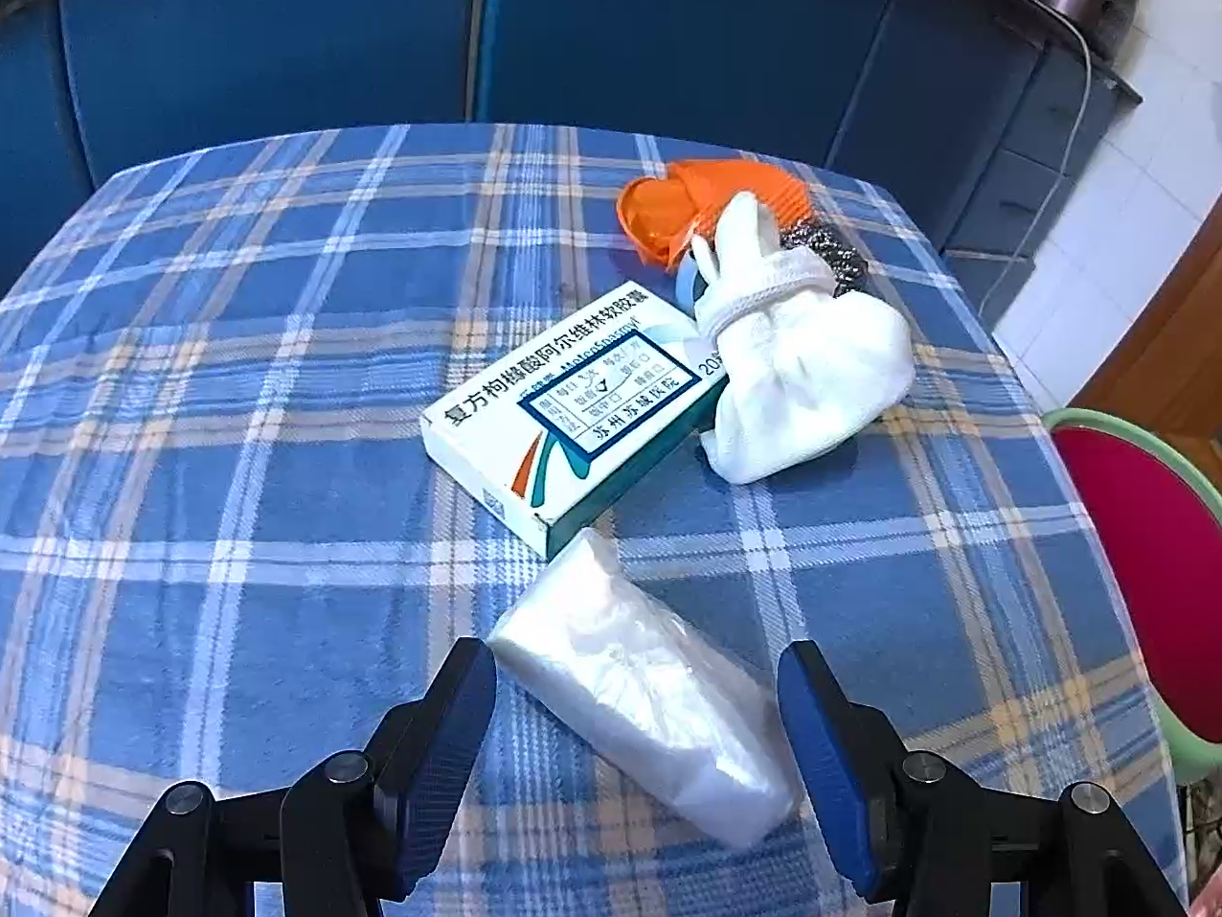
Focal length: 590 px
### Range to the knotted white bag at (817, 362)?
15 centimetres

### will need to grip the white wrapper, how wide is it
3 centimetres

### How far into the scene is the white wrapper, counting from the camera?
11 centimetres

